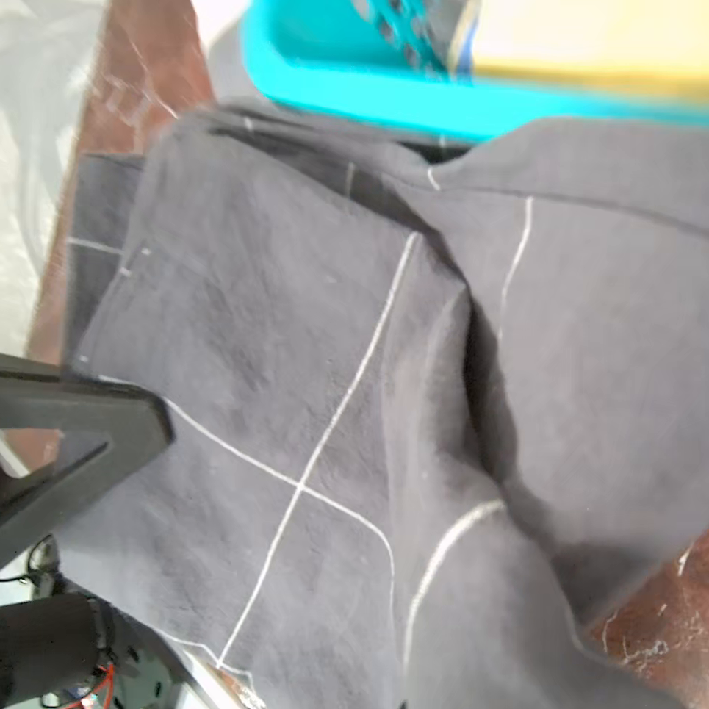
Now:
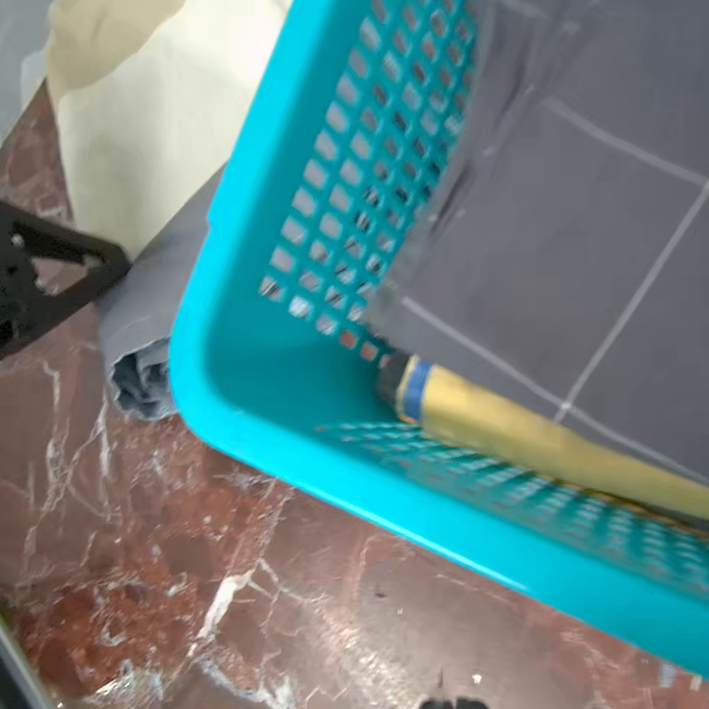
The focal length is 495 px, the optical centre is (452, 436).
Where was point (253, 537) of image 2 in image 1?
hidden
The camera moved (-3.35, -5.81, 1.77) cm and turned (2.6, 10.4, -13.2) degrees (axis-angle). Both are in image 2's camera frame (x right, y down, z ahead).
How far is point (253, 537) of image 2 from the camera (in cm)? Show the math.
Match in image 1: hidden, so can't triangulate
Depth by eye: about 26.6 cm
